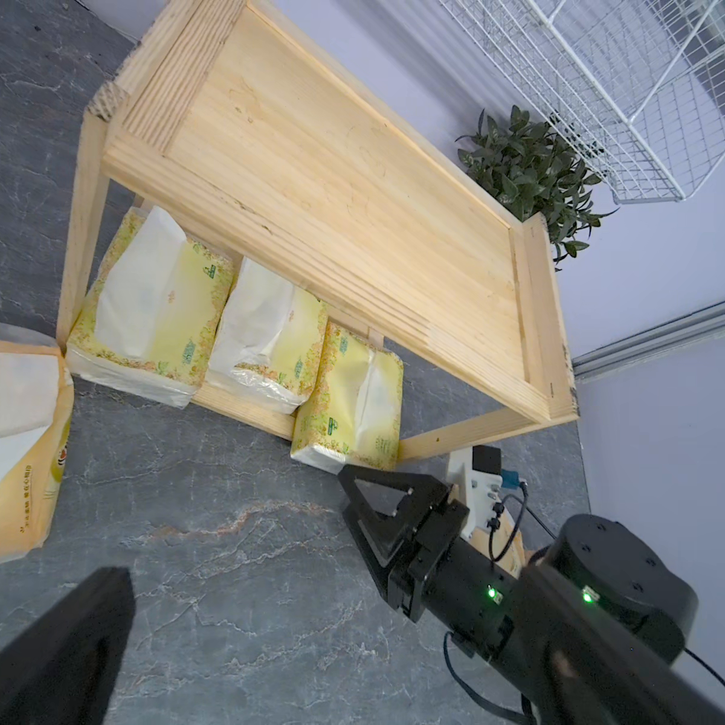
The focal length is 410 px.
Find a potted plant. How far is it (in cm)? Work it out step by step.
Pixel: (522, 162)
Opposite edges: (485, 111), (599, 226)
Apparent span = sqrt((599 - 485)^2 + (226 - 111)^2) = 162 px
True span: about 18.6 cm
Distance = focal length * true span / apparent span = 410 * 18.6 / 162 = 47.1 cm
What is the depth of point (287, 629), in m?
0.346
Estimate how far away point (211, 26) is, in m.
0.217
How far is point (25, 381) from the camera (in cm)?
27.1
